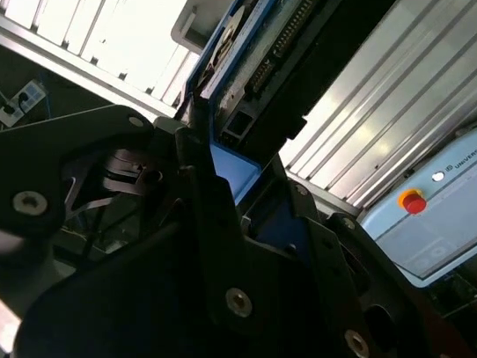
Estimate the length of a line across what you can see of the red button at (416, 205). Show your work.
True size ~ 3.0 cm
Opposite edges: (407, 196), (422, 211)
Size in the image = sqrt((422 - 407)**2 + (211 - 196)**2) = 21 px
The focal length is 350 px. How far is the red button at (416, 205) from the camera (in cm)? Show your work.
Distance from the camera = focal length * true size / size in the image = 350 * 3.0 / 21 = 50.0 cm
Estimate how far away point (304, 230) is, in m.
0.102
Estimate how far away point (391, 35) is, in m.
0.435
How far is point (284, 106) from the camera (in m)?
0.124
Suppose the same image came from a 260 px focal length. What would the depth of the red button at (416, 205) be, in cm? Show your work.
Distance from the camera = focal length * true size / size in the image = 260 * 3.0 / 21 = 37.1 cm
